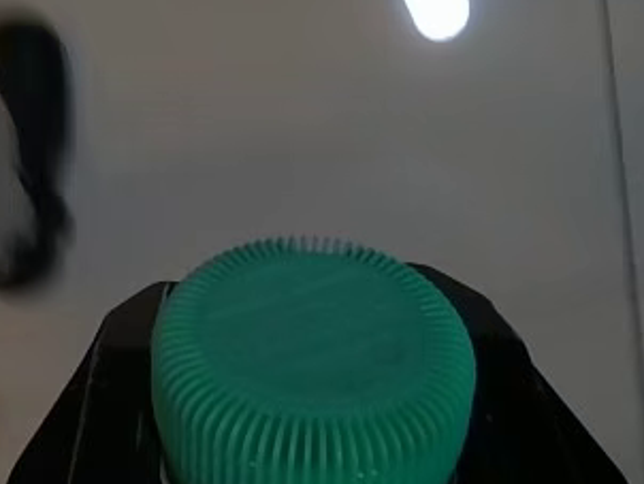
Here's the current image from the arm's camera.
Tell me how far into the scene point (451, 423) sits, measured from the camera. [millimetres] around 71 millimetres
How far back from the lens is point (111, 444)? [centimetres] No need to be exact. around 7 centimetres
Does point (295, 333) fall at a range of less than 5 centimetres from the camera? no
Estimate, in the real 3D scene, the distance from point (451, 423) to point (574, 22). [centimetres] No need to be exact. around 64 centimetres
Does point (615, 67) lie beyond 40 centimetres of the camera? yes
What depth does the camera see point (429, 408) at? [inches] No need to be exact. around 3 inches
